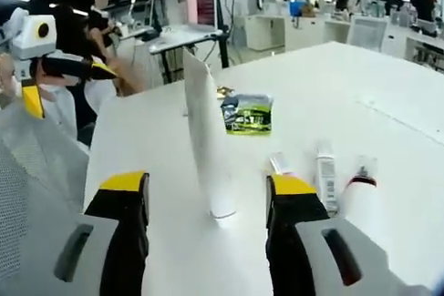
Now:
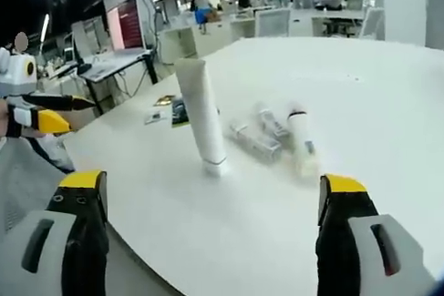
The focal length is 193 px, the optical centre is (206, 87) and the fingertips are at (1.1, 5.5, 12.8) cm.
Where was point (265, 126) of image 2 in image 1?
[316, 181]
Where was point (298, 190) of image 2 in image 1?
out of view
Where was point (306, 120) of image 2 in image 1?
[372, 196]
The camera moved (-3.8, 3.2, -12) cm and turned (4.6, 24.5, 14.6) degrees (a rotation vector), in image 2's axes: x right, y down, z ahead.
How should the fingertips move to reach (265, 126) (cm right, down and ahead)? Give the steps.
In image 1: (316, 181)
Lens distortion: too large to triangulate
Depth by eye ≈ 33.8 cm
Right of the camera ≈ 10.9 cm
Down from the camera ≈ 7.1 cm
From the fingertips = (right, down, depth) - fingertips = (10.9, 7.1, 33.8) - (1.1, 5.5, 12.8) = (9.8, 1.6, 21.0) cm
If I closed now, would that point be between the fingertips? no
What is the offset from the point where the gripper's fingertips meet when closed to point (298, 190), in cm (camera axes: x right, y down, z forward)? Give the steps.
In image 1: out of view, so can't triangulate
Depth by eye ≈ 21.8 cm
Right of the camera ≈ 12.9 cm
Down from the camera ≈ 14.4 cm
From the fingertips = (right, down, depth) - fingertips = (12.9, 14.4, 21.8) - (1.1, 5.5, 12.8) = (11.8, 8.9, 9.0) cm
If I closed now, would that point be between the fingertips? no
